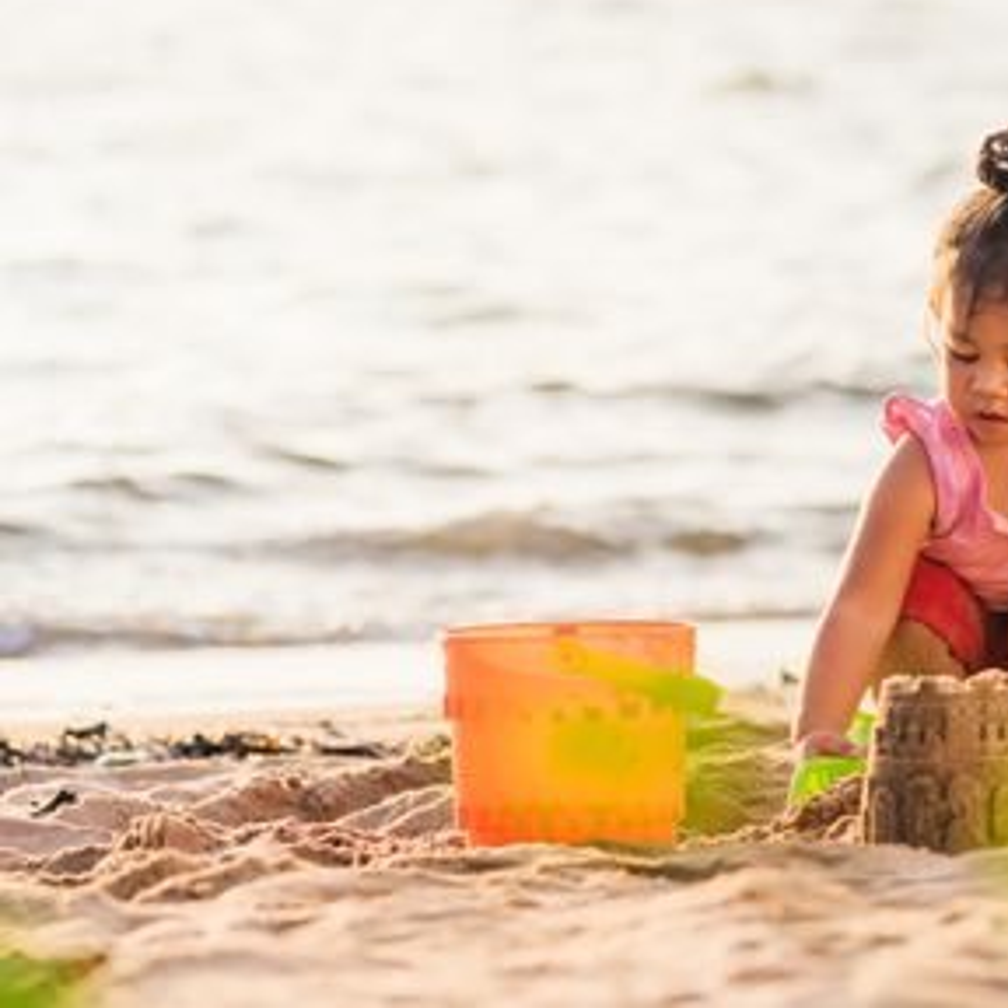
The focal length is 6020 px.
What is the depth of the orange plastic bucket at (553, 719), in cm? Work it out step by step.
Edge pixels: (445, 716), (686, 717)
Real size ≈ 31.6 cm
Size in pixels = √((686 - 445)² + (717 - 716)²) = 241 px
Depth = focal length · real size / size in pixels = 6020 · 31.6 / 241 = 789.3 cm
